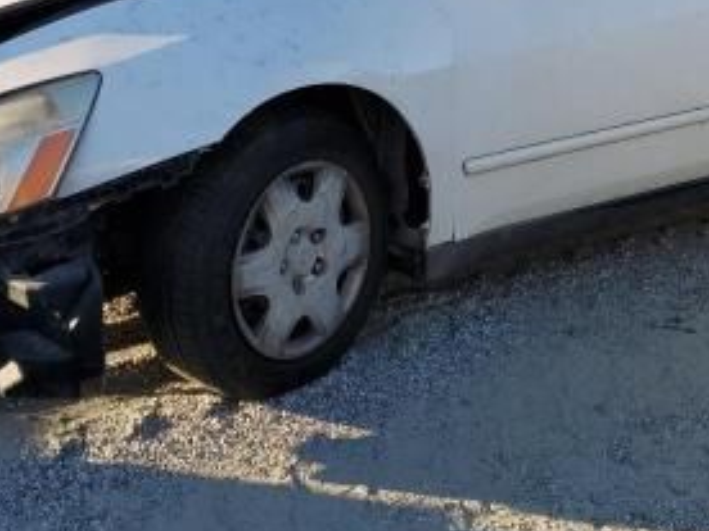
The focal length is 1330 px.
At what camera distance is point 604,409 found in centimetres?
351

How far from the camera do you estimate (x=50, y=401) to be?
3.45 metres

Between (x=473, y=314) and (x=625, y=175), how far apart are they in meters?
0.62

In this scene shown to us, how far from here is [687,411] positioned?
138 inches

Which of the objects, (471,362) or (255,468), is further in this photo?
(471,362)

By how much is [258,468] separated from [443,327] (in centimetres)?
96

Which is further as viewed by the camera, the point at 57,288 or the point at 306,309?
the point at 306,309

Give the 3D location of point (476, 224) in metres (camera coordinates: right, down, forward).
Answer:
(0.34, -0.11, 3.67)

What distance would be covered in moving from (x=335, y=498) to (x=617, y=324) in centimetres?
131

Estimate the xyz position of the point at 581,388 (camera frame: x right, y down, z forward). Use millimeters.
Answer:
(608, 326, 3620)

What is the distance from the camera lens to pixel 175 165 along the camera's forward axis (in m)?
2.99

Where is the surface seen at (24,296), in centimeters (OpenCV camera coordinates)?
(-70, 6, 283)

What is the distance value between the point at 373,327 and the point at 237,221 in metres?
0.88

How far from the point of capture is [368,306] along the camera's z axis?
3578mm

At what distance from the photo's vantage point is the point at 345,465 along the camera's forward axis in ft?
10.5

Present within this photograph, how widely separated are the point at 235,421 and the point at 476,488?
63cm

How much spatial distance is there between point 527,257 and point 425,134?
1.11 m

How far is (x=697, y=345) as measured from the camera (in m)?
3.91

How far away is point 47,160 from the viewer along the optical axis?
2814 mm

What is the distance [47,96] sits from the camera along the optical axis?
9.35 ft
